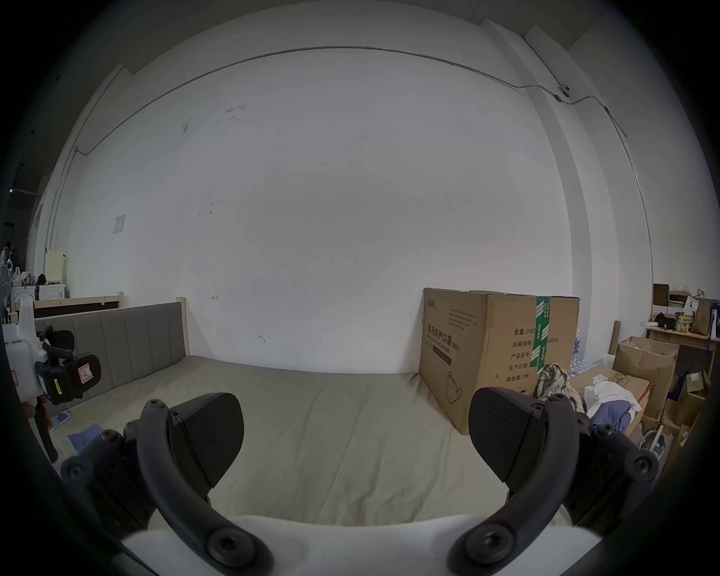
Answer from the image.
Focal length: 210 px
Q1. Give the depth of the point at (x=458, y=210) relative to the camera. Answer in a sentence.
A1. From the lens, the point at (x=458, y=210) is about 116 centimetres away.

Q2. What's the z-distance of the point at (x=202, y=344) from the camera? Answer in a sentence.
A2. The depth of the point at (x=202, y=344) is 112 centimetres.

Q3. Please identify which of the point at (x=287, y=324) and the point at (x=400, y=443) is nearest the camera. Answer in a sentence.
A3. Of the point at (x=287, y=324) and the point at (x=400, y=443), nearest the camera position is the point at (x=400, y=443).

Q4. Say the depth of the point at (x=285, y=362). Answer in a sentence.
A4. The depth at the point at (x=285, y=362) is 114 centimetres.

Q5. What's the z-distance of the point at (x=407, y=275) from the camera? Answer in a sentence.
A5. The estimated depth of the point at (x=407, y=275) from the camera is 116 centimetres.

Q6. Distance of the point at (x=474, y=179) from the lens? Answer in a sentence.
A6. The camera is separated from the point at (x=474, y=179) by 115 centimetres.

